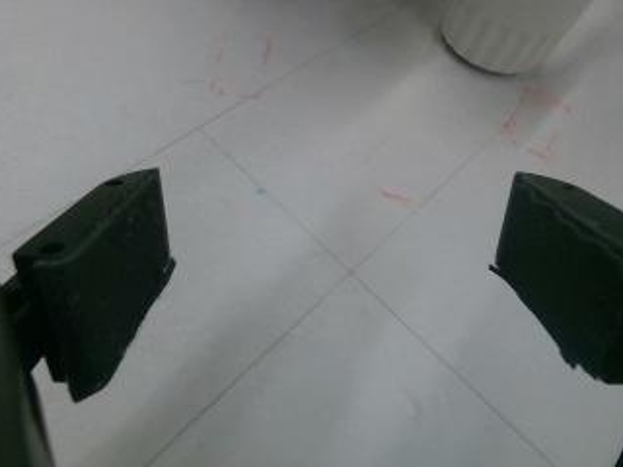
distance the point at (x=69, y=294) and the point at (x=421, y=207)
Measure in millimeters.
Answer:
roughly 145 mm
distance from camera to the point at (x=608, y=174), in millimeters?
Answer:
Around 205 mm.
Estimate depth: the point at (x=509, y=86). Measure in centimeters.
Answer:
Maybe 22.7 cm.
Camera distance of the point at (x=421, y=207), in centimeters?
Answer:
Close to 18.2 cm.
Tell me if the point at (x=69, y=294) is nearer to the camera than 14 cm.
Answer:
yes
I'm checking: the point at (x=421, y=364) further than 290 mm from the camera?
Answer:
no
